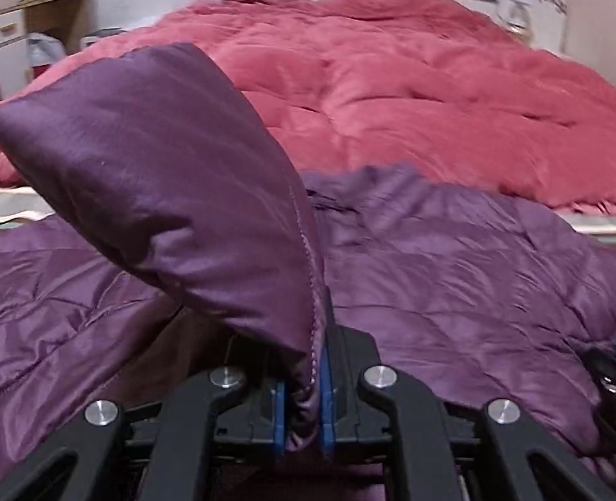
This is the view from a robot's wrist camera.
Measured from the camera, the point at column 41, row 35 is 157.5 cm away.
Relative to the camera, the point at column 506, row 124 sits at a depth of 51.7 cm.
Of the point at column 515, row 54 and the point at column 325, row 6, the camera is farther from the point at column 325, row 6.
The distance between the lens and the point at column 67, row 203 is 6.4 cm.
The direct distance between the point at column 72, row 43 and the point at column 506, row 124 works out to 262.0 cm.
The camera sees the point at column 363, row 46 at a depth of 75.9 cm.
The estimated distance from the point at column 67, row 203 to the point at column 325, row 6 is 182.6 cm.
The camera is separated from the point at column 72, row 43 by 199.6 cm.
